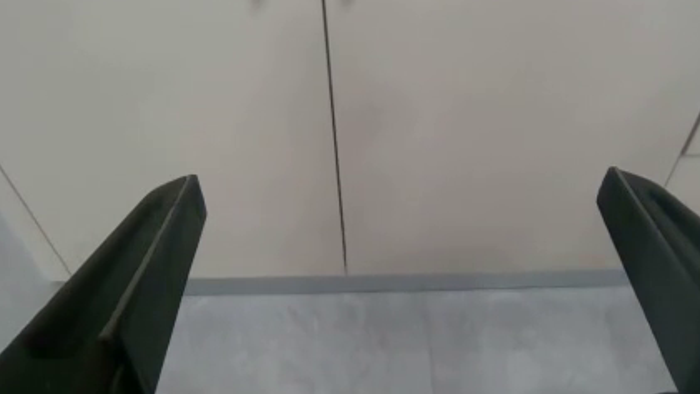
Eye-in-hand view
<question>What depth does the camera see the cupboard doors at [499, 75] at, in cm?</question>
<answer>55 centimetres</answer>
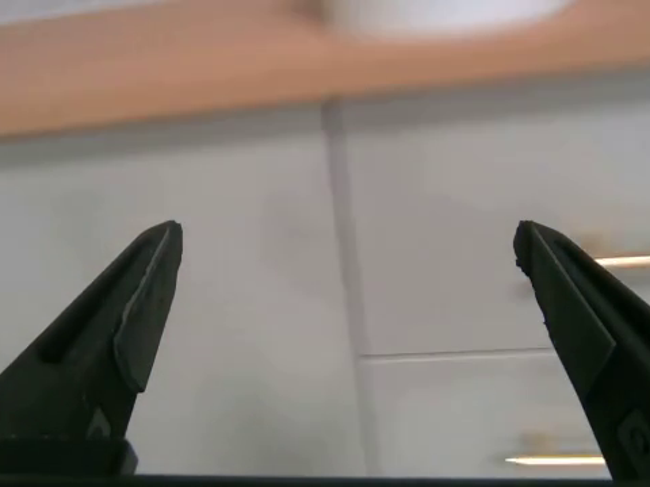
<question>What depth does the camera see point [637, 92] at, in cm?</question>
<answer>24 centimetres</answer>
